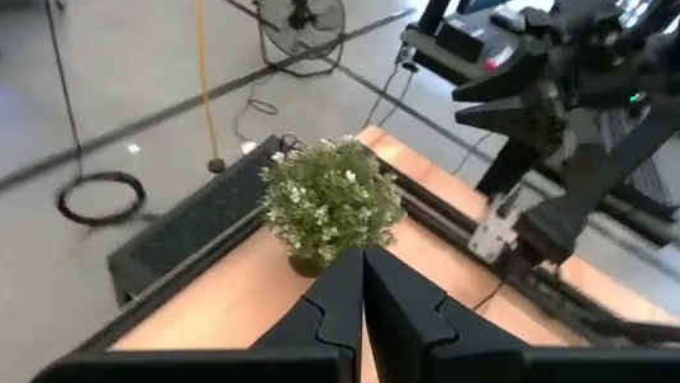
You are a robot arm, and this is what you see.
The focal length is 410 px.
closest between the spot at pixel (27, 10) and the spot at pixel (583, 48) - The spot at pixel (583, 48).
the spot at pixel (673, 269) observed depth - 2229 millimetres.
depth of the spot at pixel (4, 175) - 1534 millimetres.
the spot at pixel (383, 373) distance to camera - 86 millimetres.
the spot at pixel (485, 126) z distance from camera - 367 millimetres.
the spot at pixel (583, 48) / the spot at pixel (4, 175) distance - 1937 millimetres.
